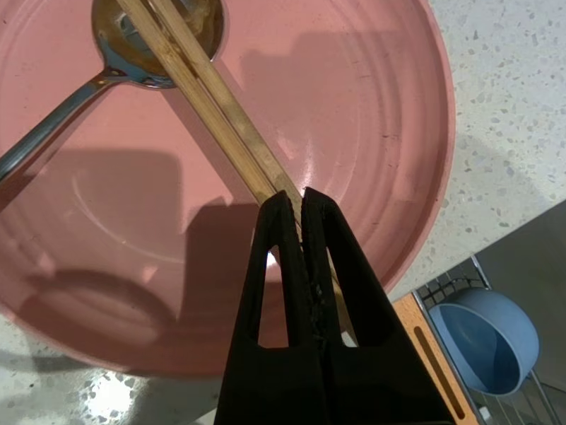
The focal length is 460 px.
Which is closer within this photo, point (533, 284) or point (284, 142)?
point (284, 142)

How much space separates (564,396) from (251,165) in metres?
0.716

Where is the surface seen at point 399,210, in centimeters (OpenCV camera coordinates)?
(4.9, -0.1, 20.0)

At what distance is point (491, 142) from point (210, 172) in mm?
144

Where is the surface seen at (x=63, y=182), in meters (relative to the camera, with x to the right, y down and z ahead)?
(-0.096, -0.013, 0.196)

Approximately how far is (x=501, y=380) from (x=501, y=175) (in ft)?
1.130

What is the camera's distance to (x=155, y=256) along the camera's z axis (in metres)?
0.199

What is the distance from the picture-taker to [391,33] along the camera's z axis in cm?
21.0

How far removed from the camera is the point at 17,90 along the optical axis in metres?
0.193

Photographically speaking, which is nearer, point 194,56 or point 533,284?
point 194,56

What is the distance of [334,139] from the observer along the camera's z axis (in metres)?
0.216

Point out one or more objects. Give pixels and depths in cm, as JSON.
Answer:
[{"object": "pink plate", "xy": [350, 95], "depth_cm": 21.8}]

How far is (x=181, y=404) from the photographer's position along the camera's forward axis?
0.648 feet

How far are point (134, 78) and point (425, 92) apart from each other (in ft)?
0.413

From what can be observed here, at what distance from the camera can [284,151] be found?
21.4cm

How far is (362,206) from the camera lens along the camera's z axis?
207 millimetres

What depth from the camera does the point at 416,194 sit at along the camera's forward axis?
197 millimetres
